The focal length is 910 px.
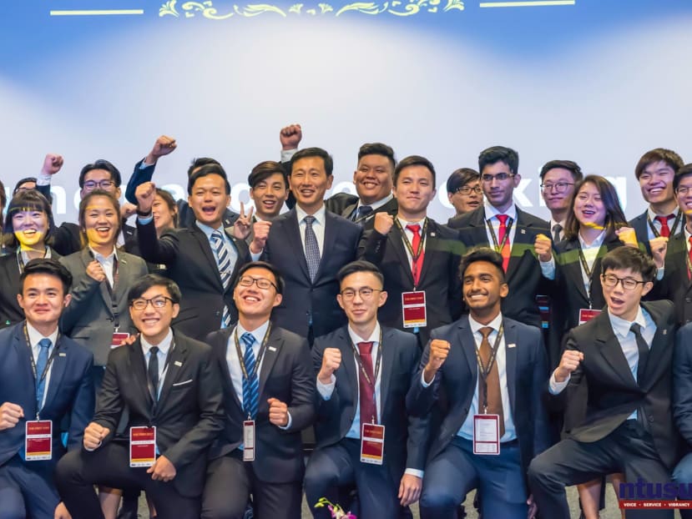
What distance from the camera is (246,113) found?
6.65m

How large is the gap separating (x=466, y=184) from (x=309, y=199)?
1.34 metres

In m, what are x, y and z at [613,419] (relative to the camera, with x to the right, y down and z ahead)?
(1.18, 0.71, 4.04)

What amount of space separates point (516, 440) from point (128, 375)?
180 cm

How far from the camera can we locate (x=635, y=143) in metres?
6.41

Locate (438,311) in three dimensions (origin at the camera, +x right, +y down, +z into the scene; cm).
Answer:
(47, 27, 464)

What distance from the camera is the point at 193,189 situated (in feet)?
16.2

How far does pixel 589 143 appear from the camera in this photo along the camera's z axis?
6.43 meters

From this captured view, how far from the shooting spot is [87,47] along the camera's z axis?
6.73 metres

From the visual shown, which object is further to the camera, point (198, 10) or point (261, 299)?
point (198, 10)

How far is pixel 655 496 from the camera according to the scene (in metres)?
3.90

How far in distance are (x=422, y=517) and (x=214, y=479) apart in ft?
3.14

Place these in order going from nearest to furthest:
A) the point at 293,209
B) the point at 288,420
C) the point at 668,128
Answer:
1. the point at 288,420
2. the point at 293,209
3. the point at 668,128

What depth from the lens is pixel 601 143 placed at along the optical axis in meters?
6.42

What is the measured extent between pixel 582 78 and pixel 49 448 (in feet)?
14.4

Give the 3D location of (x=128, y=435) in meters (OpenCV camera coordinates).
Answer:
(-1.00, 0.80, 4.18)

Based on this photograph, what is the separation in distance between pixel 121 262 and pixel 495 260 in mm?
1928

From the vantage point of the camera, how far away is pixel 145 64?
22.0 ft

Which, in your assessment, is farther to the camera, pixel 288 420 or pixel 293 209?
pixel 293 209

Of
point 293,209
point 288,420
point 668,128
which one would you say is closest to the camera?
point 288,420

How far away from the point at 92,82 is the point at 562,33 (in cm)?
343

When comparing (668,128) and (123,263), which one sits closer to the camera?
(123,263)

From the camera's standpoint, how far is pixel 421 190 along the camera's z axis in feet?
15.7
